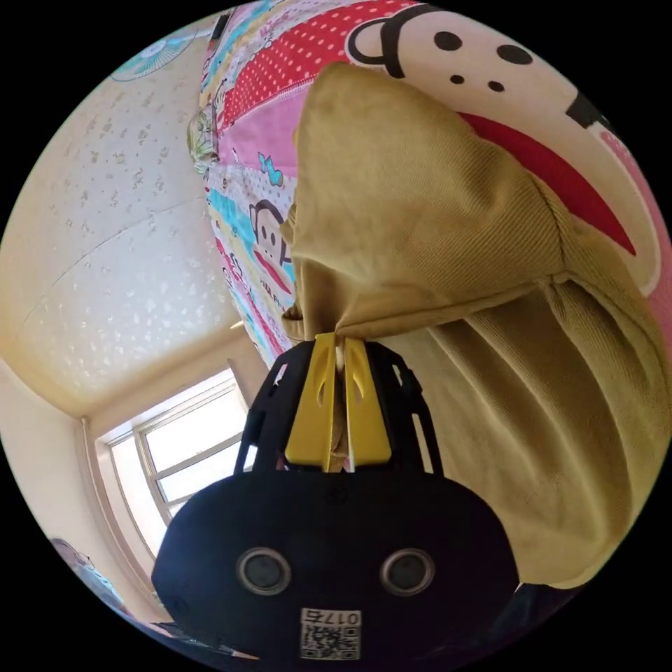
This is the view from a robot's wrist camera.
The surface at (204, 290) has a depth from the camera of 110 centimetres.
The real-world distance between the surface at (255, 376) and the surface at (171, 442) is approximately 102 centimetres.
Along the optical axis, the surface at (255, 376) is offset behind the surface at (465, 345) by 135 centimetres.
The surface at (257, 241) sits 31 centimetres from the camera.
In this image, the depth of the surface at (222, 414) is roughly 143 centimetres.
